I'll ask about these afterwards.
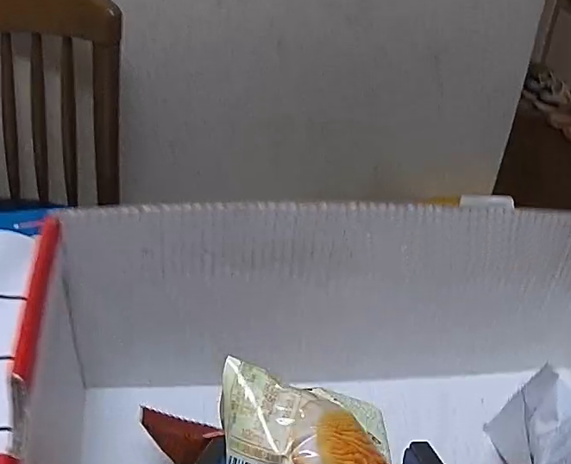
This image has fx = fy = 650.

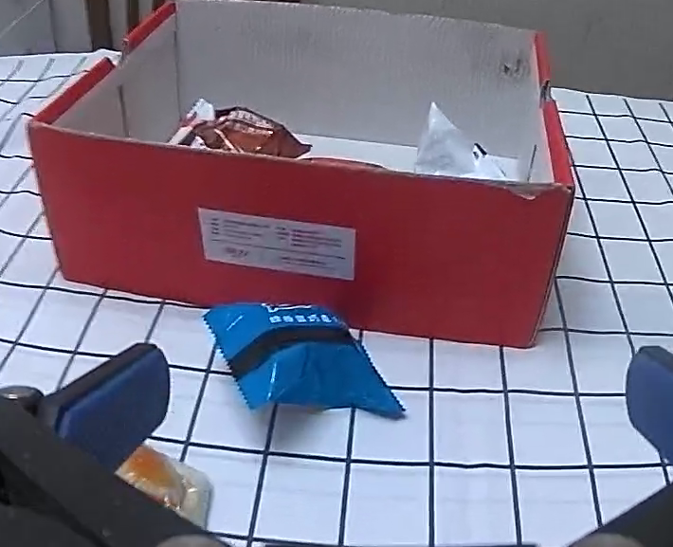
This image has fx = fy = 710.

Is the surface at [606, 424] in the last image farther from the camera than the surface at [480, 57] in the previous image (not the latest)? No
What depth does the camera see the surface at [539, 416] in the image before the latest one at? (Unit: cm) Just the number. 24.5
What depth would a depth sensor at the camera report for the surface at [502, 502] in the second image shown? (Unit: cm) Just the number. 29.2
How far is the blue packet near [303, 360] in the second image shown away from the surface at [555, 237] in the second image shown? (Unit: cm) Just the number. 12.7
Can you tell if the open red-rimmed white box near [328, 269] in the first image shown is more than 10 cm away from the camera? Yes
